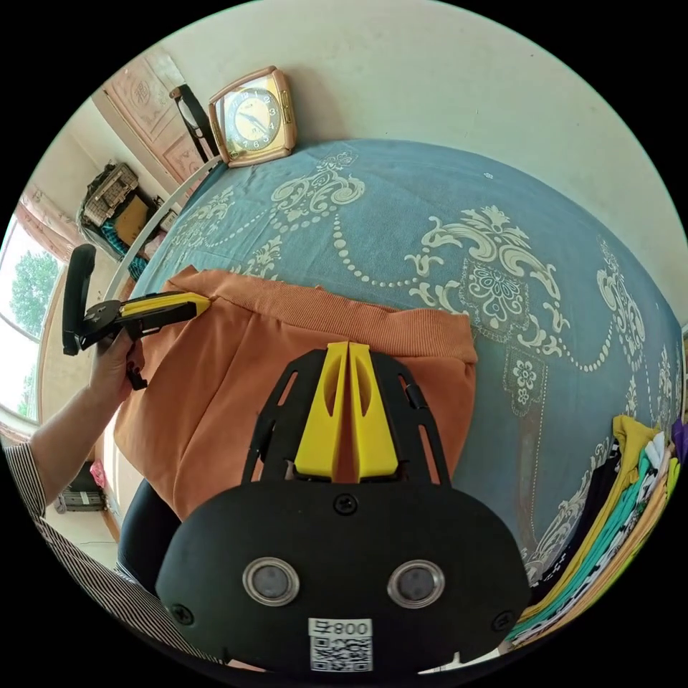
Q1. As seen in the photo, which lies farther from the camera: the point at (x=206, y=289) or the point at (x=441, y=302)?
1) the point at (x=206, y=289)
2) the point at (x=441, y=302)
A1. 1)

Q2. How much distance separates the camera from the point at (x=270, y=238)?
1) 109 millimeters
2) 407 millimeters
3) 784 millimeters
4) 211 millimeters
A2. 2)

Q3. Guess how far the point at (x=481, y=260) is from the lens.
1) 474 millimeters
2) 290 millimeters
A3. 2)

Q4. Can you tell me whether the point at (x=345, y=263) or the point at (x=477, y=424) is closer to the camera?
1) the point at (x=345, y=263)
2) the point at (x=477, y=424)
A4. 2)

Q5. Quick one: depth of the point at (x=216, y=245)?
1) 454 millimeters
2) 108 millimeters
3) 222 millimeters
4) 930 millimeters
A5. 1)

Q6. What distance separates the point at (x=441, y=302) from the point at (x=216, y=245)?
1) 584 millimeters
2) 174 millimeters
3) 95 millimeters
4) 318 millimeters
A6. 1)

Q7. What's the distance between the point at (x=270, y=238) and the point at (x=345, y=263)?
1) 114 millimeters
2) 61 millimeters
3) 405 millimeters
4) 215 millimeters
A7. 4)

